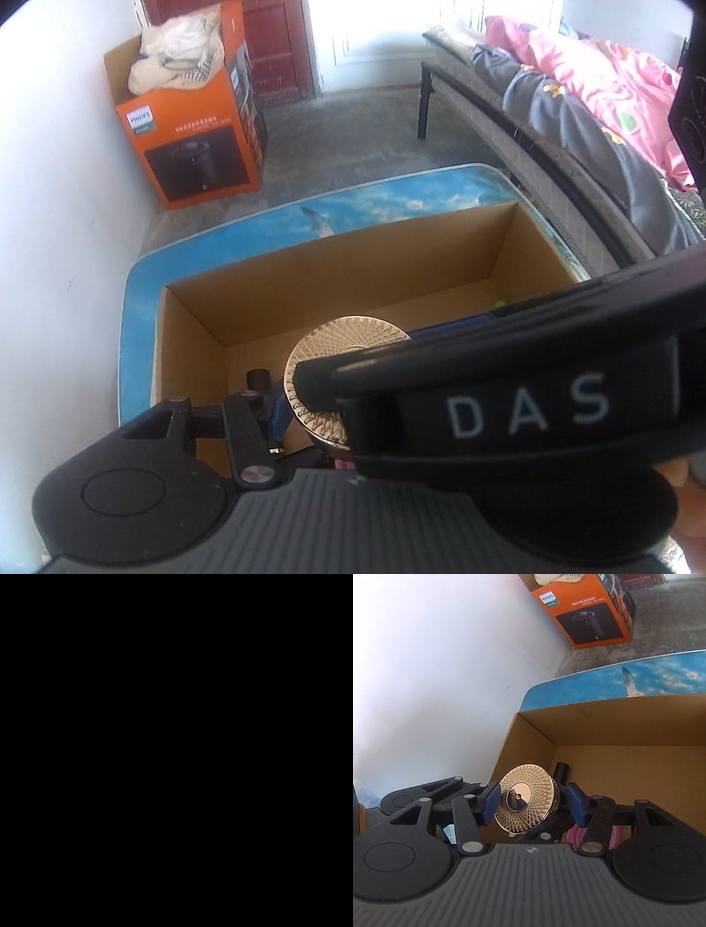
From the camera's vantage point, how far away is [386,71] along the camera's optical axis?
155.6 cm

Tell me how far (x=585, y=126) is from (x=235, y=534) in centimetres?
72.5

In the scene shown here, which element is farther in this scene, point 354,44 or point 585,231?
point 354,44

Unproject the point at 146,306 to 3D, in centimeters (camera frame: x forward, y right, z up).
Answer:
(35.7, -26.4, -0.6)

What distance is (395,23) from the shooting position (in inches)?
51.05

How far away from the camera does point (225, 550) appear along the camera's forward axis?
3.8 cm

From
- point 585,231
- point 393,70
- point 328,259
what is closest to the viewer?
point 328,259

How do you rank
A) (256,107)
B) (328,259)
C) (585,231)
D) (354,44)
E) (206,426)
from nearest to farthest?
(206,426)
(328,259)
(585,231)
(256,107)
(354,44)

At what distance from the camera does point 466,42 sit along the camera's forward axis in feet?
2.331

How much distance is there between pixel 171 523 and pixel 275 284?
23.3 cm

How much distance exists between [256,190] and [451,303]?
1.078 metres

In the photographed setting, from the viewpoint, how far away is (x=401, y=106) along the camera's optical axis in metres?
1.507

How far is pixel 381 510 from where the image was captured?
51 mm

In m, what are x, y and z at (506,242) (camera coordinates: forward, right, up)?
(0.294, 0.148, 0.058)

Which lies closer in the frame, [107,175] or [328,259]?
[328,259]

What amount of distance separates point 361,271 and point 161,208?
1.296 metres

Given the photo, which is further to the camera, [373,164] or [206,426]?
[373,164]

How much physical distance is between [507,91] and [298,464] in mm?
805

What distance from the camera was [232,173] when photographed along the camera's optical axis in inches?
43.80

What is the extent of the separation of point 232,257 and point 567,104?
695 millimetres

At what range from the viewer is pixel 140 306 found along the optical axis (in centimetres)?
35.7

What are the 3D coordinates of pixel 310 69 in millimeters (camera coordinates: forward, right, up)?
(1469, -246, 1279)

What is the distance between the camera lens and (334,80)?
5.133 feet
